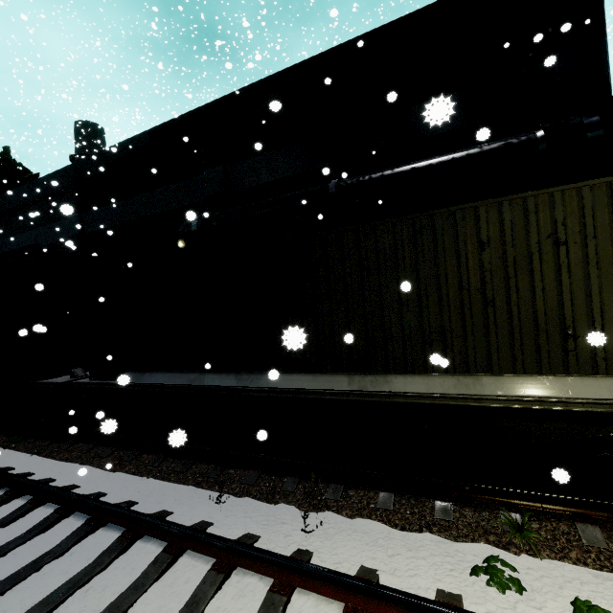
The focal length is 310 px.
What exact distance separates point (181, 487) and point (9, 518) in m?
2.43

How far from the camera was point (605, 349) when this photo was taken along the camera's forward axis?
374cm

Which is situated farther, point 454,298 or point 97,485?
point 97,485

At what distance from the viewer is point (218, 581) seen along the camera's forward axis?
10.6 ft

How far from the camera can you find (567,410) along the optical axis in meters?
3.72

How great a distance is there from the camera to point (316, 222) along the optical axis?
9.24m

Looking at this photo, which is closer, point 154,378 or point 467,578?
point 467,578

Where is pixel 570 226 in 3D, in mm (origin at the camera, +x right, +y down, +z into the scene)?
(3323, -1007, 3859)

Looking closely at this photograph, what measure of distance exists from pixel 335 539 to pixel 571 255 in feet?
15.2

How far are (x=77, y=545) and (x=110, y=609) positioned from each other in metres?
1.46

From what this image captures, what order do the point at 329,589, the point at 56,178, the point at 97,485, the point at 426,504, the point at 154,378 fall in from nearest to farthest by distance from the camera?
the point at 329,589 < the point at 426,504 < the point at 97,485 < the point at 154,378 < the point at 56,178

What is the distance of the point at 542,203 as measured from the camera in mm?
3969

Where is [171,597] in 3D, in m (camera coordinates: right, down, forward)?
(-1.41, 3.04, 3.20)

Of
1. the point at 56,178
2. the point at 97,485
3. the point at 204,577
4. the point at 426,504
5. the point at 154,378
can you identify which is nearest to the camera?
the point at 204,577

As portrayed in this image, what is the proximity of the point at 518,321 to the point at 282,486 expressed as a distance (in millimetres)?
4388

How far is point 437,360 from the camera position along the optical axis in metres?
3.71

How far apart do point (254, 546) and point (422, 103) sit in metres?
10.9

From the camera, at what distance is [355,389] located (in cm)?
482

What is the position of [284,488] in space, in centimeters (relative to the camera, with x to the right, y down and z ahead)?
(-35, 297, 501)

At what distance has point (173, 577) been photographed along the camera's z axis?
11.2 ft

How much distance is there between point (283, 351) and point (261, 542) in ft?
9.00

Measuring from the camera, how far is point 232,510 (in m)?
4.61
